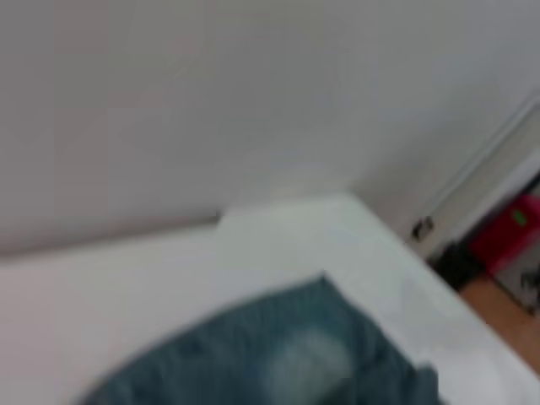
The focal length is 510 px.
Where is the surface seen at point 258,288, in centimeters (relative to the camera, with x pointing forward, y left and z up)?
(64.1, 0.6, -10.5)

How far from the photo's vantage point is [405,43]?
710 millimetres

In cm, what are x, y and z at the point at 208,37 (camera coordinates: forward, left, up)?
(46.6, 4.9, 15.1)

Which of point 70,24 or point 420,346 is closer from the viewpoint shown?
point 70,24

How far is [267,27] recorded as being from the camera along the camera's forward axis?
50.6cm

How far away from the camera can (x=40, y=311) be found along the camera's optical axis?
1.501 ft

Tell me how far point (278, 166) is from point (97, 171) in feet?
0.988

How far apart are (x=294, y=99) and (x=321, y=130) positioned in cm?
11.8

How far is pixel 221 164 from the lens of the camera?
64.1 cm

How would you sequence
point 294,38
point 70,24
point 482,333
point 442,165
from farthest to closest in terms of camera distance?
point 442,165 > point 482,333 > point 294,38 > point 70,24

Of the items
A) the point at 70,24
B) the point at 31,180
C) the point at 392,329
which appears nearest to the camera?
the point at 70,24

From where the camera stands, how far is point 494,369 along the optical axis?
79.9 centimetres

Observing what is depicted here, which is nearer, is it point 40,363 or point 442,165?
point 40,363

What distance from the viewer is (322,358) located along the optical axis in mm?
599

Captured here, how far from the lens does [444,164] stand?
1.296 metres

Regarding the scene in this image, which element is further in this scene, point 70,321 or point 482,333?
point 482,333

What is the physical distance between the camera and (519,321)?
2.449 metres

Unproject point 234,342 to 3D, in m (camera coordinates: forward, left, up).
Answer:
(0.534, 0.031, -0.143)

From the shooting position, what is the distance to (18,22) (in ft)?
1.128

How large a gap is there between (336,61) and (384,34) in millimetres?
80

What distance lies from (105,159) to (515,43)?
0.831m

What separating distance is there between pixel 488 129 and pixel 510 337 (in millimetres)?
1339

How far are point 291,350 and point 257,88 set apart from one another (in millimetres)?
296
